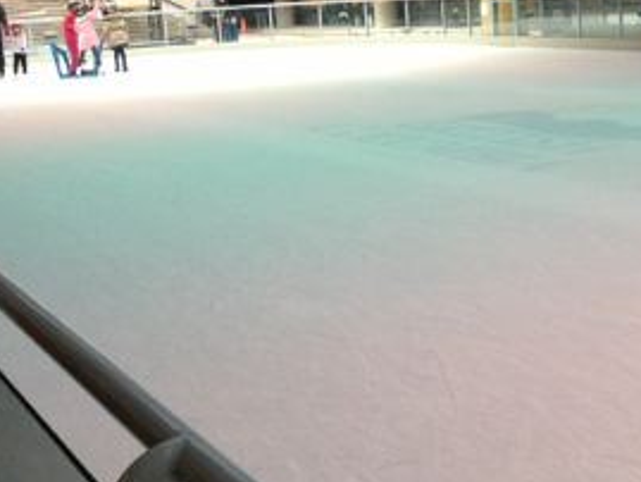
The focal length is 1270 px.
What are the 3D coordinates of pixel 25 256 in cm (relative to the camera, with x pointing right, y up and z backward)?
(-156, -7, -685)

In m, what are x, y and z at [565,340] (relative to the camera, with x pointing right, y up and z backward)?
(0.91, -0.37, -4.72)

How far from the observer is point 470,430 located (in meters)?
3.88

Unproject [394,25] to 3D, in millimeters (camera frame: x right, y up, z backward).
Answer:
(1683, 4925, -28619)

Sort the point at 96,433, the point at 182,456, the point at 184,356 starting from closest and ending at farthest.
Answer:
the point at 182,456
the point at 96,433
the point at 184,356

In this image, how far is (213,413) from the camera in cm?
414

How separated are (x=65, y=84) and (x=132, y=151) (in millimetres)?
9387

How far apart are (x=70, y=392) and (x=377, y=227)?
2889 mm

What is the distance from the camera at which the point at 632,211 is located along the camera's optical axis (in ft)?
22.9

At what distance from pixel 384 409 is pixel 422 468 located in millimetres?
526

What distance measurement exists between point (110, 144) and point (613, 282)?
685 cm

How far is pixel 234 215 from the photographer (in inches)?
298

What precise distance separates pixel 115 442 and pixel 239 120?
911 centimetres

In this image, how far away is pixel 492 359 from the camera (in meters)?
4.56

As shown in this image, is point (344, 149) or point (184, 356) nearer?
point (184, 356)

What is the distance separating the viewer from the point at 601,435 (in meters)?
3.75

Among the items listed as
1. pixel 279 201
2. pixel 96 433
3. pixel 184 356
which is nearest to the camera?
pixel 96 433

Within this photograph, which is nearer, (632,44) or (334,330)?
(334,330)

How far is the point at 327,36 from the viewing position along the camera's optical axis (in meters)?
30.8

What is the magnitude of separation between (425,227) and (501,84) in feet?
28.6

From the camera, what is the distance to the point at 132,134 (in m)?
12.2

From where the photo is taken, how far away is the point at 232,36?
32954mm
